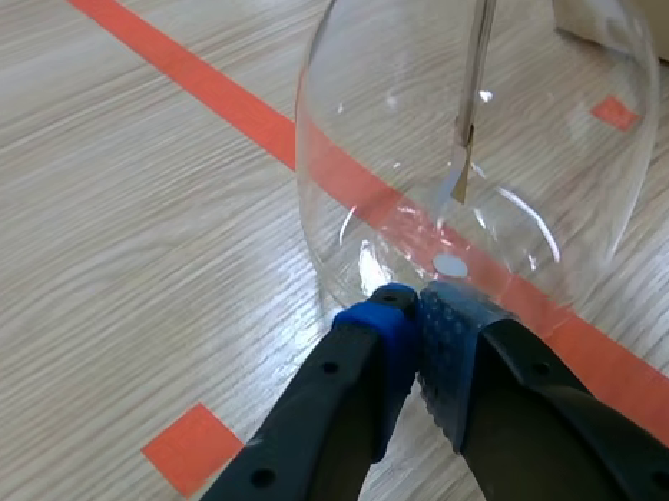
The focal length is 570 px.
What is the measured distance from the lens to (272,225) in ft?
0.680

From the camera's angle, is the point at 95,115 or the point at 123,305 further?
the point at 95,115

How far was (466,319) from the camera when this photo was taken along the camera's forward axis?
0.102 metres

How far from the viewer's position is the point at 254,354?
171 millimetres

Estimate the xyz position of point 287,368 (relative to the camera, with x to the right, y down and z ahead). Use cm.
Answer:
(-1.4, 3.5, 16.6)

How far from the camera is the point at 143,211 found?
21.8 centimetres

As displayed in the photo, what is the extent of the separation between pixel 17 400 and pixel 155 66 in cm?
18.1

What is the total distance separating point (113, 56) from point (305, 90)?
7.90 inches

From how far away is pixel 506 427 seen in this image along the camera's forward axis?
0.089 metres

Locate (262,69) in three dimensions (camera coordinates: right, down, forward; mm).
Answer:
(-34, -87, 280)

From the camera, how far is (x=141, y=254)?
203mm

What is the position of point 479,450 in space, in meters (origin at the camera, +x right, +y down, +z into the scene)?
(0.027, 0.037, 0.101)

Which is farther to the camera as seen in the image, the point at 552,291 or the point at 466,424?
the point at 552,291

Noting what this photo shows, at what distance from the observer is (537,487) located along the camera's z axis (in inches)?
3.16

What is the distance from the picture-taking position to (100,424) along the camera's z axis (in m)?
0.160

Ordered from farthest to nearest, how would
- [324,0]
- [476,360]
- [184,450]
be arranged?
[324,0] → [184,450] → [476,360]

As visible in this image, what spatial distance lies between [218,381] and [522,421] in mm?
104

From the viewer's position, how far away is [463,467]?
141mm

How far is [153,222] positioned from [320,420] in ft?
0.506

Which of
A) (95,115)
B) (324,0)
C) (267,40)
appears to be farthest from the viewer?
(324,0)

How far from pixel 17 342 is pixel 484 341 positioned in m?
0.153

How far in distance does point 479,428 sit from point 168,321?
114mm

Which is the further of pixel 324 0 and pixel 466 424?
pixel 324 0
